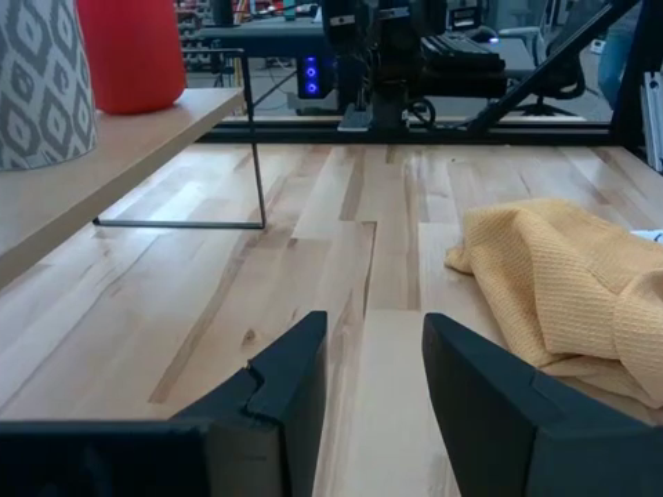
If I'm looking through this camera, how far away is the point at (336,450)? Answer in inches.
Maybe 10.3 inches.
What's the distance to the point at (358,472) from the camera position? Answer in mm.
249 millimeters or so.
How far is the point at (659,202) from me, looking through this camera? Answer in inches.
Somewhere near 20.6 inches.
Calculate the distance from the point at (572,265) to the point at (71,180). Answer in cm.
They're about 29.6 centimeters apart.
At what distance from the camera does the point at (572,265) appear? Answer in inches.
Maybe 11.1 inches.
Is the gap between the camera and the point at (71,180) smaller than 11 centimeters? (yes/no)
No.
